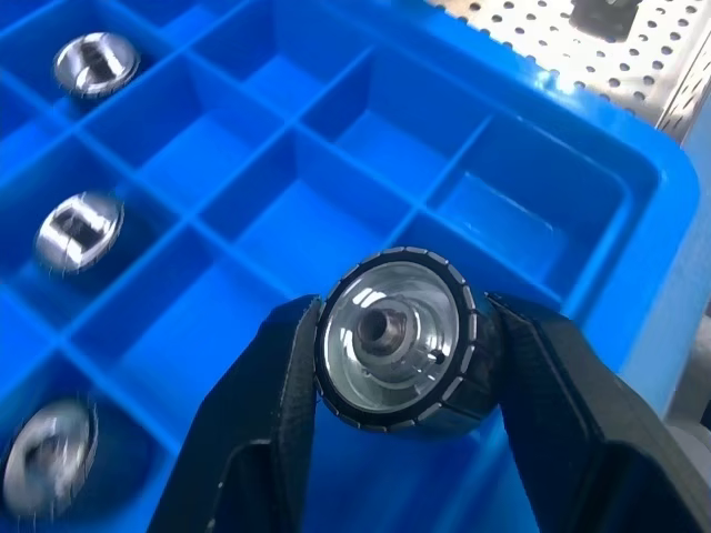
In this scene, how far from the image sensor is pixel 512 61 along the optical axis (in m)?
0.151

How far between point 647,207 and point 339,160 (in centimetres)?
10.3

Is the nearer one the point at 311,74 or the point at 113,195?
the point at 113,195

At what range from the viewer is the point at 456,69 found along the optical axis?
15.9cm

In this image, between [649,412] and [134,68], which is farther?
[134,68]

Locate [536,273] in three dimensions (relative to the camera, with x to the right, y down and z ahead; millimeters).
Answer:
(69, 2, 167)

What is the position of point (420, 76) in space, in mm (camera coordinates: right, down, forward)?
(25, -76, 169)

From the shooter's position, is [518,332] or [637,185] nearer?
[518,332]

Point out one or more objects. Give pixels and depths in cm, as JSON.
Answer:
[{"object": "roller", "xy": [399, 340], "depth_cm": 9.0}]

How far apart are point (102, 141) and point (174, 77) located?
3.8 cm

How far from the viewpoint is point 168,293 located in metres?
0.156

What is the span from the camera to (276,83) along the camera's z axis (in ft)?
0.663

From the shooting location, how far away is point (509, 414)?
0.279 ft

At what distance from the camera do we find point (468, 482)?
0.105m

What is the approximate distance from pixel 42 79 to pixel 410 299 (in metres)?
0.190

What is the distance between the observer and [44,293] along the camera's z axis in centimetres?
15.5

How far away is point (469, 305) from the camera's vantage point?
0.086 m
